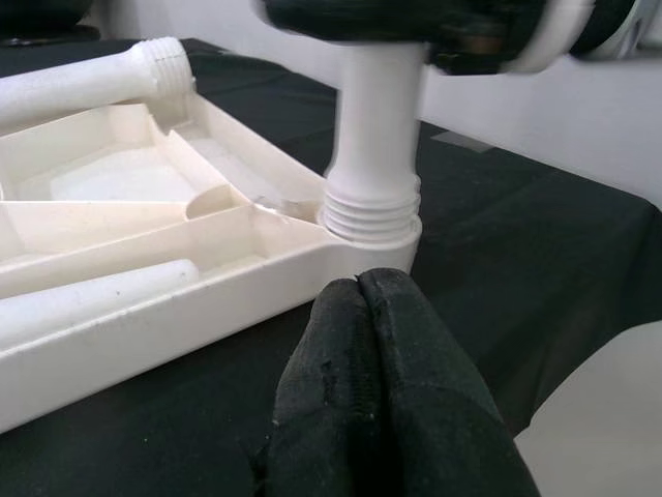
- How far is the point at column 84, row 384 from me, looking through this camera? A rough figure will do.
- 7 in.
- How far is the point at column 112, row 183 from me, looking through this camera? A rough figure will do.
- 13 in.
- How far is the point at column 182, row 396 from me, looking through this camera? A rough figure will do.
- 8 in.
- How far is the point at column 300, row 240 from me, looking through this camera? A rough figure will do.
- 10 in.
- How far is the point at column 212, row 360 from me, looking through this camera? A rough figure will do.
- 8 in.
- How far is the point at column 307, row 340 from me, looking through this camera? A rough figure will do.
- 3 in.
